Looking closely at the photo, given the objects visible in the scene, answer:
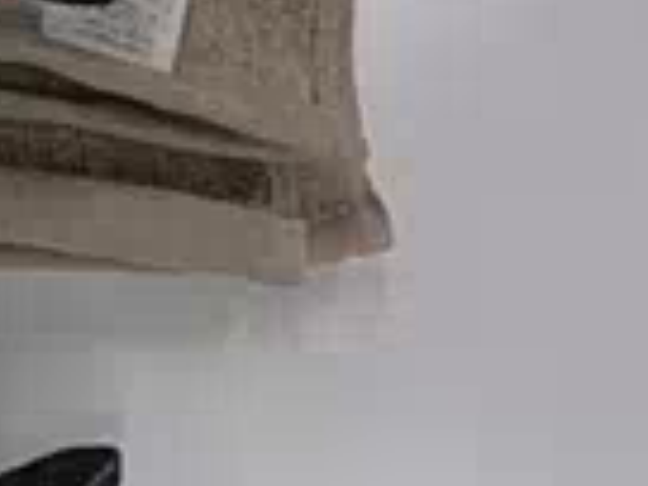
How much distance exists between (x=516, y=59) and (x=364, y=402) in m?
0.116

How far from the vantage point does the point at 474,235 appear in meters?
0.287

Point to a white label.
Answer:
(131,11)

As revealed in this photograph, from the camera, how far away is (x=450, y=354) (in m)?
0.277

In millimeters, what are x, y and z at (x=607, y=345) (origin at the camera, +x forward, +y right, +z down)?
(309, 87, 32)

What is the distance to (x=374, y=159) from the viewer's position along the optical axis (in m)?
0.278

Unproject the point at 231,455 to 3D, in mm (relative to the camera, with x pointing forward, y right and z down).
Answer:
(247, -20, 49)

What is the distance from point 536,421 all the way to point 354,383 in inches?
2.33

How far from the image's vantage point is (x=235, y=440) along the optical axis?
24.9 cm

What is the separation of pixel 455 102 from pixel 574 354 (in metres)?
0.083

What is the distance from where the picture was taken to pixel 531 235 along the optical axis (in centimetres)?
29.9

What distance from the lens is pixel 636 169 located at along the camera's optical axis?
329 mm

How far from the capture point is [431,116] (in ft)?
0.938

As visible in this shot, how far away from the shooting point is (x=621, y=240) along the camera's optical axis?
0.319m
